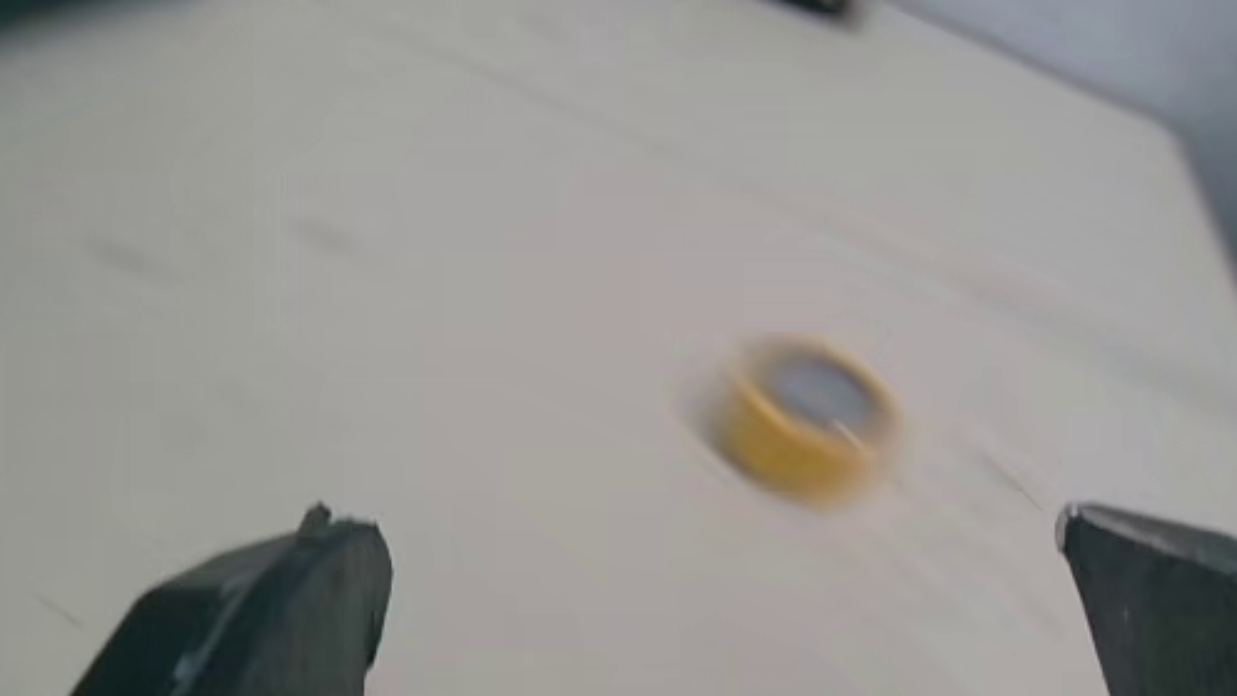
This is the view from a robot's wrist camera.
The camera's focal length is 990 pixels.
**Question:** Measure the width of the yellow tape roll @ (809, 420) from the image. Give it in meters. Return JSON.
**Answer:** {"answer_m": 0.044}

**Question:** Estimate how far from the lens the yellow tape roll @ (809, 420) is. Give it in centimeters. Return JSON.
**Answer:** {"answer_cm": 26.3}

